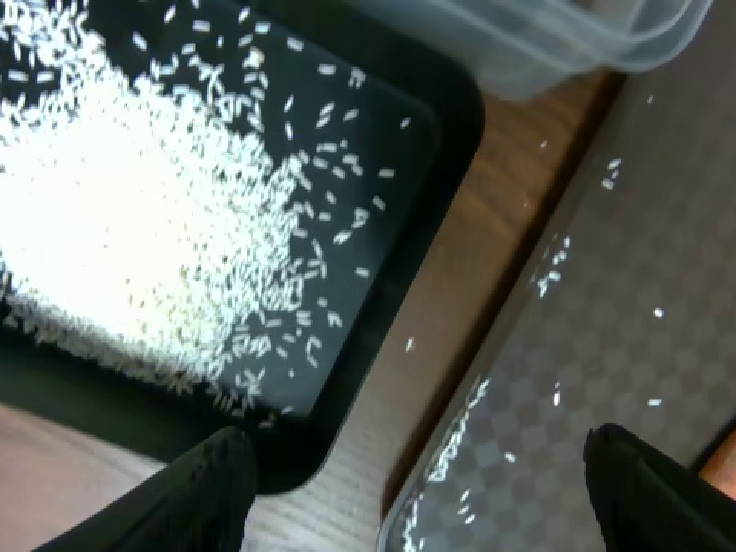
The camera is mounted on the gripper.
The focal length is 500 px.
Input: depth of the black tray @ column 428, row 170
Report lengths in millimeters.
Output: About 225 mm.
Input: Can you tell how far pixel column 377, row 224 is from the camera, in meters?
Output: Roughly 0.227 m from the viewpoint.
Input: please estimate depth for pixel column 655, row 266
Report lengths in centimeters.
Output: Approximately 23.3 cm.
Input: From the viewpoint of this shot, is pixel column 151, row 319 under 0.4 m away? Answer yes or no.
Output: Yes.
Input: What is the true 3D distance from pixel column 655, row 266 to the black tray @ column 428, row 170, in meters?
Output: My estimate is 0.122 m.
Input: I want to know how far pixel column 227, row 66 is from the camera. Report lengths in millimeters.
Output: I'd estimate 218 mm.
